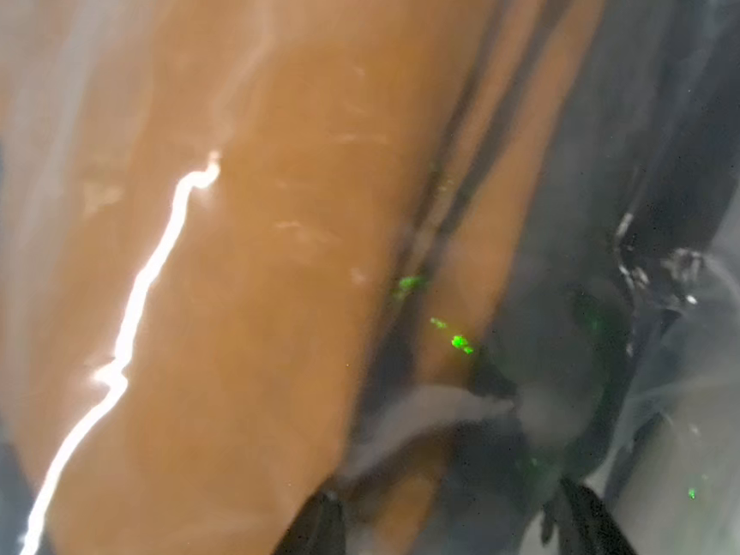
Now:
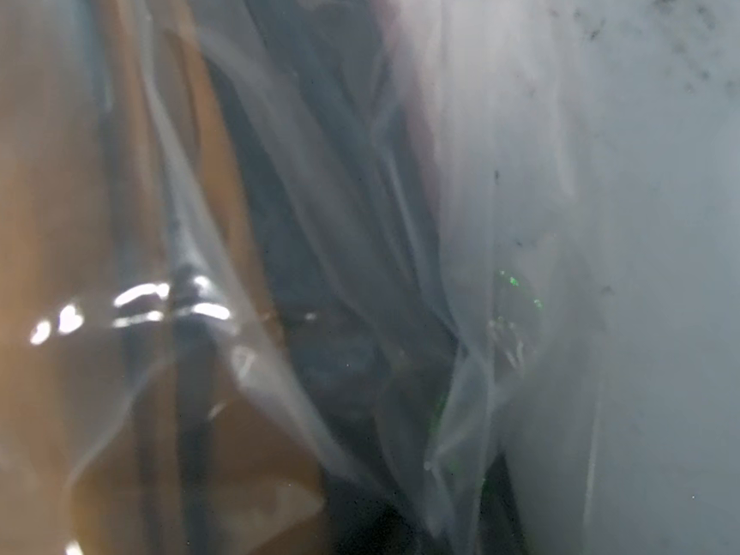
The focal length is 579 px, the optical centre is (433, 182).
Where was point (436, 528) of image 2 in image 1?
moved
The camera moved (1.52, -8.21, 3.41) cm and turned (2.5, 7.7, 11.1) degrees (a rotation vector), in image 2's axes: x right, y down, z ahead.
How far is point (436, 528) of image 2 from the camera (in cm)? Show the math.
Match in image 1: it moved, so can't triangulate
Estimated depth: about 9.0 cm
